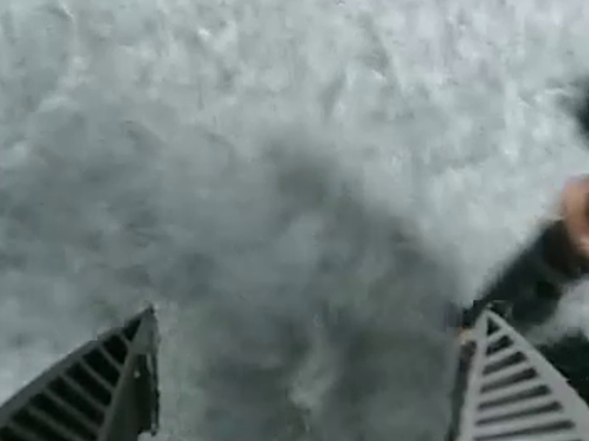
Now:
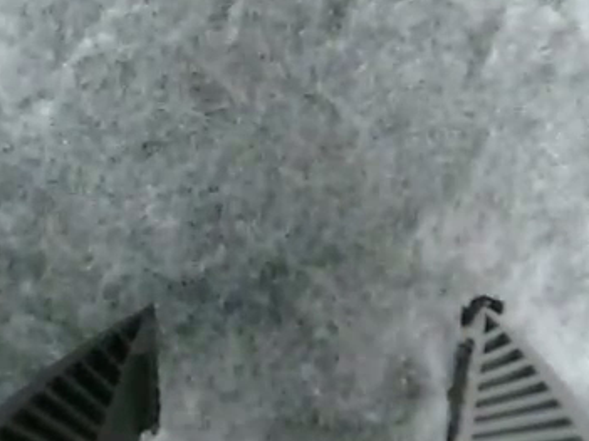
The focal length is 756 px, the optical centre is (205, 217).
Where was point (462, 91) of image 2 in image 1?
[320, 128]
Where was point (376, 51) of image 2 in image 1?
[258, 104]
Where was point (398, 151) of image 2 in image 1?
[278, 171]
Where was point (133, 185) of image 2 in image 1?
[89, 201]
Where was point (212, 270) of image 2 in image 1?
[148, 260]
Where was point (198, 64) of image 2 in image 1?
[130, 115]
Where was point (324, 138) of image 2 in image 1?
[226, 164]
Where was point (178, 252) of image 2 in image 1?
[123, 247]
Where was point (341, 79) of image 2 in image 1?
[234, 124]
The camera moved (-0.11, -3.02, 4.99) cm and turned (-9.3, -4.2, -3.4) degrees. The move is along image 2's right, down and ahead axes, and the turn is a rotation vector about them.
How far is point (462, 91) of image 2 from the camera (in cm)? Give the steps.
In image 1: (320, 128)
Lens distortion: small
Without the rotation = (320, 128) rotated by (9.3, 4.2, 3.4) degrees = (391, 7)
Disparity in y = 7 - 91 = -84 px
Pixels from centre = 7 - 217 = -210 px
Depth = (focal length * move down - pixels from centre * move ahead) / disparity = (756 * (-3.02) - (-210) * 4.99) / (-84) = (-2283.12 - (-1047.9)) / (-84) = -1235.22 / (-84) = 14.7 cm
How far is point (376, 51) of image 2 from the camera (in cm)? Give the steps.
In image 1: (258, 104)
Lens distortion: small
Without the rotation = (258, 104) rotated by (9.3, 4.2, 3.4) degrees = (328, -22)
Disparity in y = -22 - 51 = -73 px
Pixels from centre = -22 - 217 = -239 px
Depth = (focal length * move down - pixels from centre * move ahead) / disparity = (756 * (-3.02) - (-239) * 4.99) / (-73) = (-2283.12 - (-1192.61)) / (-73) = -1090.51 / (-73) = 14.9 cm
